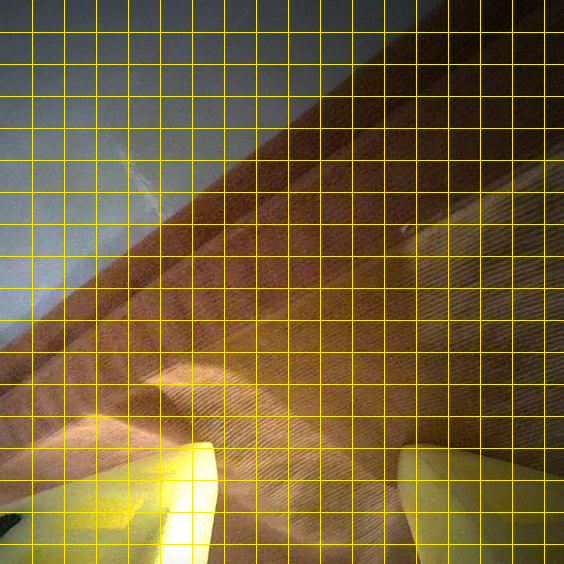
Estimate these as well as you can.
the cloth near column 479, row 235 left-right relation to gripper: right
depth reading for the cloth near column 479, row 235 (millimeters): 62
